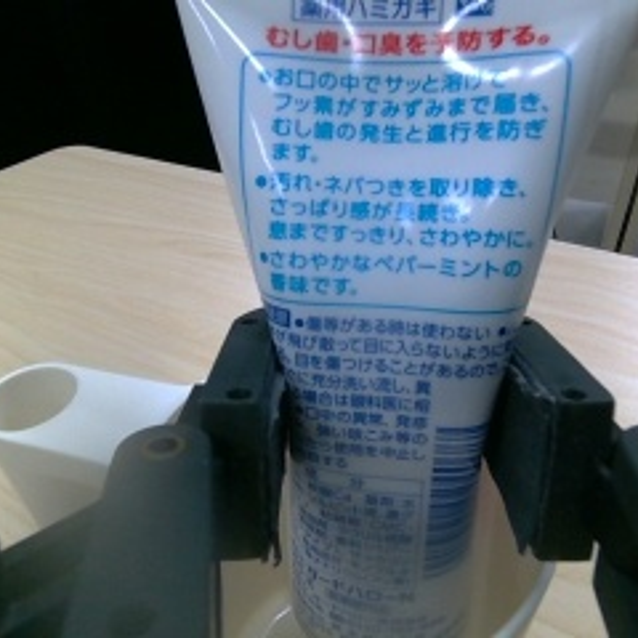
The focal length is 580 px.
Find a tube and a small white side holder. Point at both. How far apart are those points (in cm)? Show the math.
Tube: at (402, 112), depth ≈ 7.0 cm
Small white side holder: at (57, 413), depth ≈ 11.9 cm
Difference in the image plane ≈ 7.9 cm
Depth difference = 11.9 − 7.0 = 4.9 cm
Distance = √(difference in the image plane² + depth difference²) = √(7.9² + 4.9²) = 9.3 cm
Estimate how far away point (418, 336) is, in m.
0.08
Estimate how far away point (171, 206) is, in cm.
43.2
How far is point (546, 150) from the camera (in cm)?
6.9
